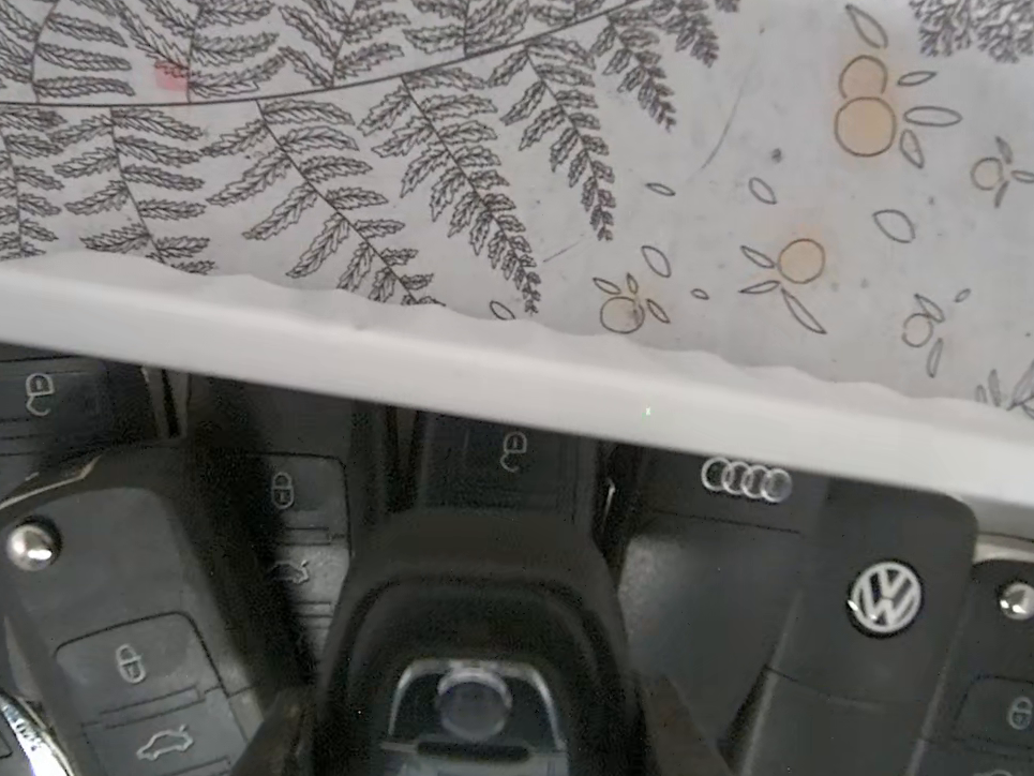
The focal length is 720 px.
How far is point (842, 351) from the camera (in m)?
0.136
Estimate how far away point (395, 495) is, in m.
0.122
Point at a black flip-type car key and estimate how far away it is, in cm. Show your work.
Position in the image: (485, 464)
Opposite edges: (414, 458), (597, 485)
Span in pixels = sqrt((597 - 414)^2 + (485 - 458)^2) = 185 px
Real span: about 3.1 cm
Distance from the camera = focal length * real span / span in pixels = 720 * 3.1 / 185 = 12.1 cm
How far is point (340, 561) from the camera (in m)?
0.120
